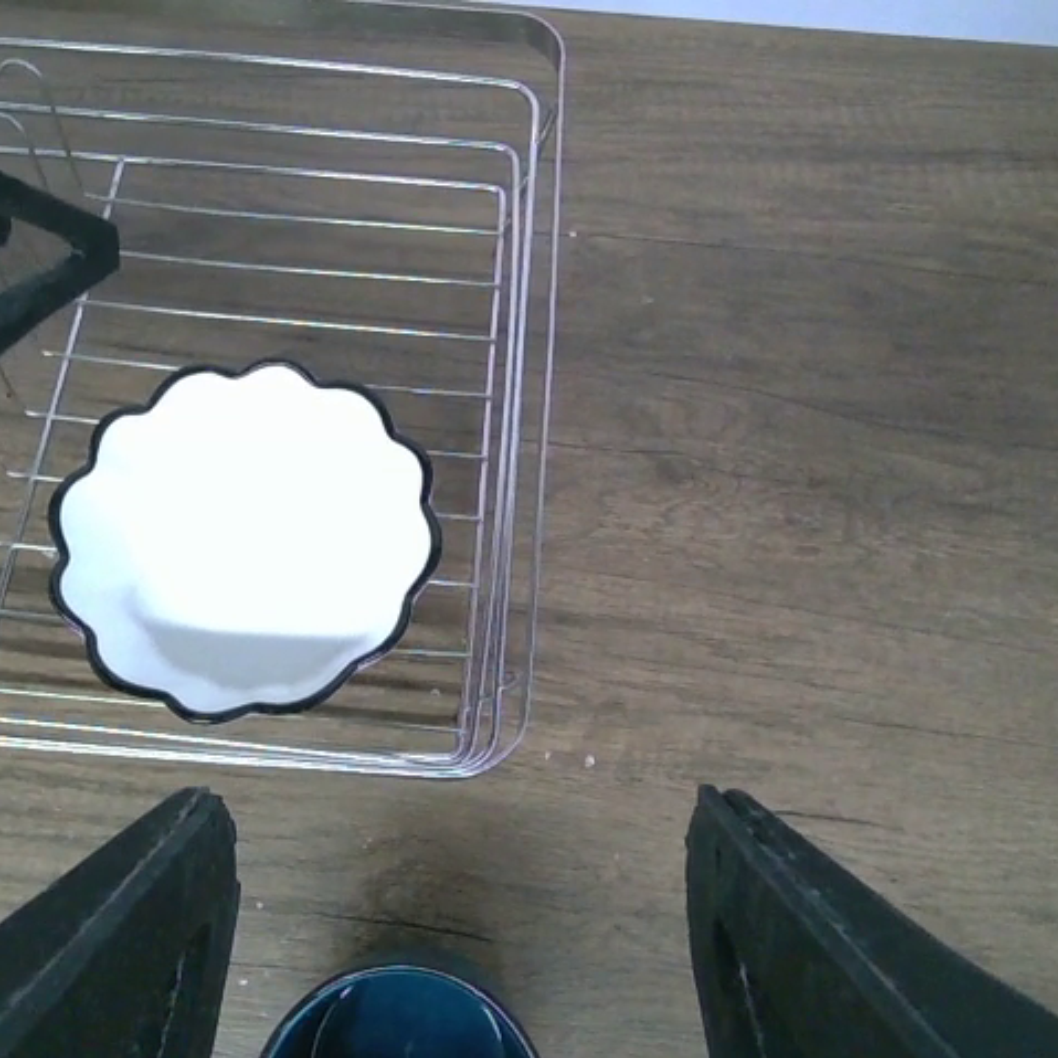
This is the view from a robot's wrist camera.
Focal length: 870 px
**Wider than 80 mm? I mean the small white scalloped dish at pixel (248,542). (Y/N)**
Y

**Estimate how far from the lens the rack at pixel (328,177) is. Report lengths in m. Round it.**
Roughly 0.46 m

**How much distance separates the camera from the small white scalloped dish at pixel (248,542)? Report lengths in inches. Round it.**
Roughly 13 in

